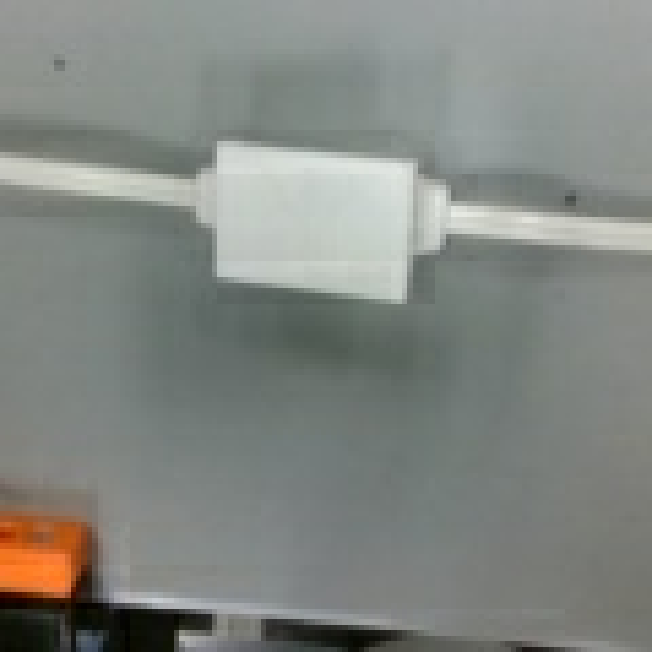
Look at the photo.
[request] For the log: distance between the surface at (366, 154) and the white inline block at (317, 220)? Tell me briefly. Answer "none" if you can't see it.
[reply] Roughly 28 millimetres.
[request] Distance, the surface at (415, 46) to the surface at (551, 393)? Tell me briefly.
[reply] approx 94 millimetres
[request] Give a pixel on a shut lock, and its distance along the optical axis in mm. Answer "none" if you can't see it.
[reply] none
